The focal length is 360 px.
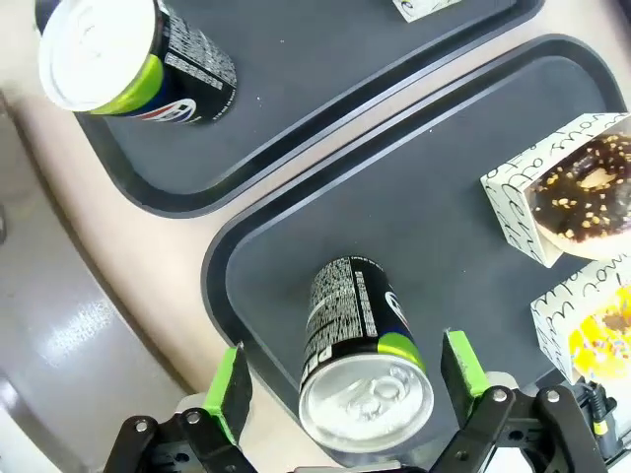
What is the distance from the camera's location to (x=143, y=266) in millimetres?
220

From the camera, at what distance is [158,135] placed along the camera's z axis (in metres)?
0.198

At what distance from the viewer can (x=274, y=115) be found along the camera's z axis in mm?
201

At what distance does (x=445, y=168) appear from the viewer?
21.7 cm

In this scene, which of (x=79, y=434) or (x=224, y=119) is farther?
(x=79, y=434)

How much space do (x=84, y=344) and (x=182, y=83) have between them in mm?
213

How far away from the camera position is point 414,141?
8.28 inches

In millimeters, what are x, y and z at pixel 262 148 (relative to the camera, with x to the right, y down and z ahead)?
(-27, -57, 206)

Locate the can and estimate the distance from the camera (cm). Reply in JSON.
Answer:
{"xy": [364, 366], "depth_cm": 12.1}

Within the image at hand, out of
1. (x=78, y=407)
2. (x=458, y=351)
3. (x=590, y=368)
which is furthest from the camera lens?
(x=78, y=407)

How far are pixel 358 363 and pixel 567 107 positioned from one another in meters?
0.241

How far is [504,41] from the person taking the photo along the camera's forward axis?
194 millimetres

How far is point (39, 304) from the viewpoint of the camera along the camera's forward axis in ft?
0.721

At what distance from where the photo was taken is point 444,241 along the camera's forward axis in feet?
0.756

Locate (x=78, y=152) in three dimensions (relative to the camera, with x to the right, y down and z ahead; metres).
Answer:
(-0.151, -0.061, 0.196)

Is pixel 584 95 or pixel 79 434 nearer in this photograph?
pixel 584 95

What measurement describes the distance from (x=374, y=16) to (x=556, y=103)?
0.147 meters

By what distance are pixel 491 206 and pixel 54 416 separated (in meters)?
0.411
